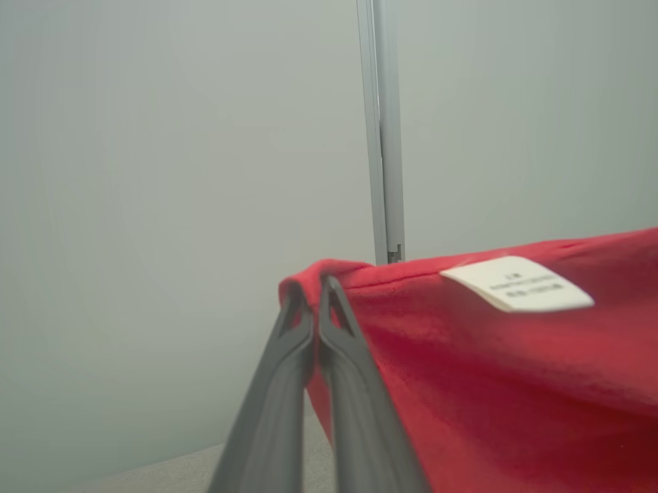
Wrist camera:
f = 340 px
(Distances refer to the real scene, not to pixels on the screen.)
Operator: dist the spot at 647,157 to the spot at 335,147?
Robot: About 87.2 cm.
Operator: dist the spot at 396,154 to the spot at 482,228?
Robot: About 27.7 cm.
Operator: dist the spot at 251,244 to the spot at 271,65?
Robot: About 30.8 cm.
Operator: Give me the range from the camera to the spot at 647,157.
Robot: About 88.2 cm.
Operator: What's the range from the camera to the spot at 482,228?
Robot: About 78.1 cm.
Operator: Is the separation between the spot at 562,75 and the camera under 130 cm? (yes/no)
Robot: Yes.
